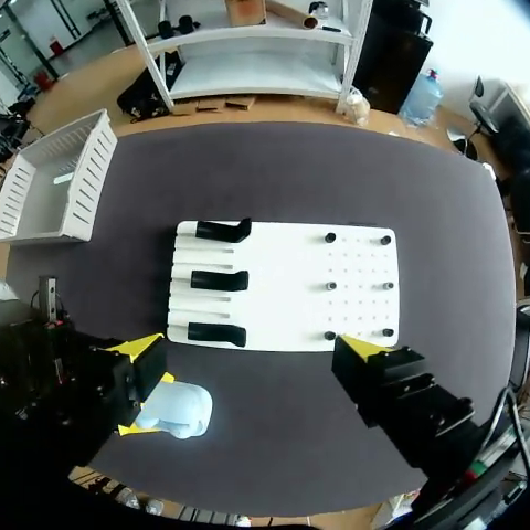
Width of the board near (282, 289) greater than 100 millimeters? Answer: yes
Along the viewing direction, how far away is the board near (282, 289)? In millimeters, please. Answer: 275 millimeters
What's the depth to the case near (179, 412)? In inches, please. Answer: 4 inches
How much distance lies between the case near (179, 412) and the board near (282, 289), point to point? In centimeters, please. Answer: 20 centimeters
